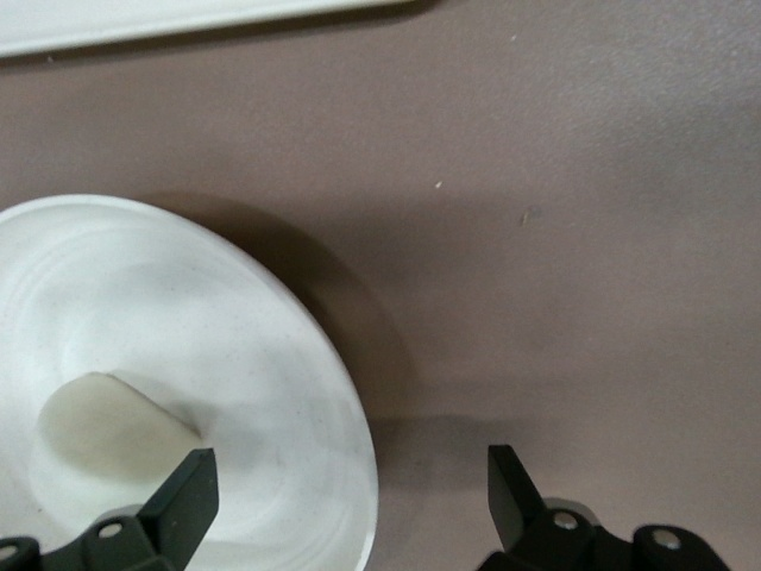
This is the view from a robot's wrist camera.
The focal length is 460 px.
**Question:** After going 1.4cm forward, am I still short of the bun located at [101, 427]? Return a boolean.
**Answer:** true

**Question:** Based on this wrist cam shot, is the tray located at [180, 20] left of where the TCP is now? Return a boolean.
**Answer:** true

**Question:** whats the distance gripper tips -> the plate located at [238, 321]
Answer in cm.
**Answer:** Close to 6.5cm.

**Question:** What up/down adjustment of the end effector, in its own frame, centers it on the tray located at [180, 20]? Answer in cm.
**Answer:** The tray located at [180, 20] is 14.5cm up.

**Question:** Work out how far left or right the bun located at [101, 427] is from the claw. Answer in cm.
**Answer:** It comes to 11.0cm left.

